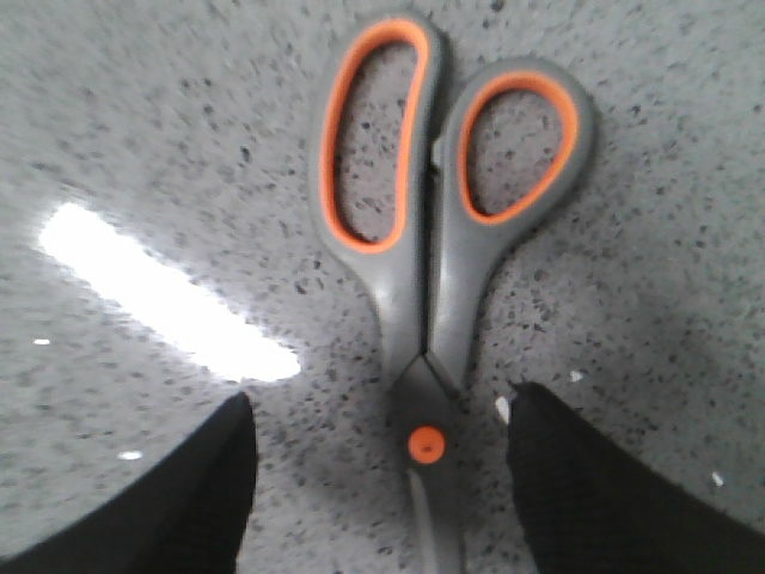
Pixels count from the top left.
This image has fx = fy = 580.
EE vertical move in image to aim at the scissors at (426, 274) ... Up.
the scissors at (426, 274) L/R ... Right.
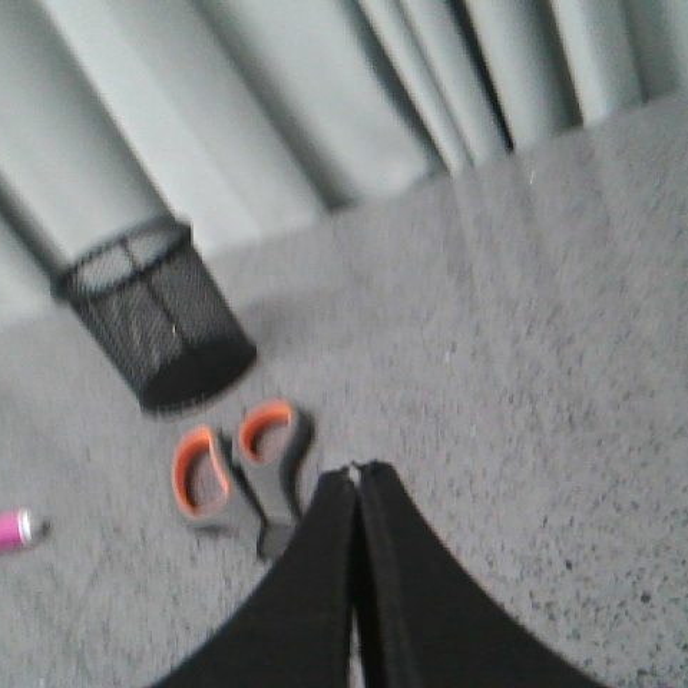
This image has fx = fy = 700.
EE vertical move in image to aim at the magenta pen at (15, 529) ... Down.
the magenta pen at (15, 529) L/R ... Left.
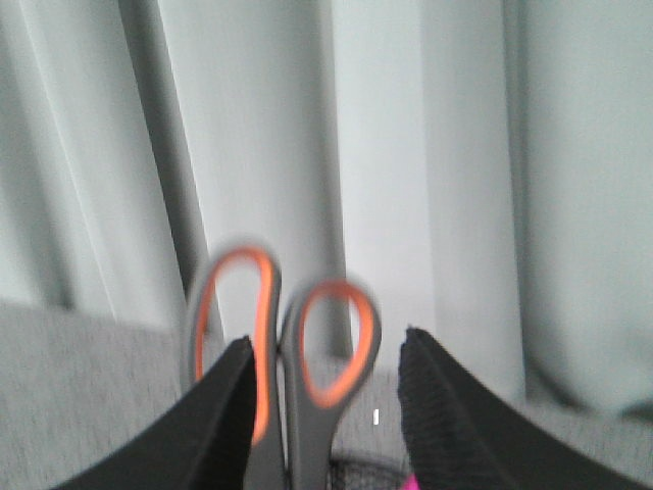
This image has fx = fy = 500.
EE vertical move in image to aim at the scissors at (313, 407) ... Down.
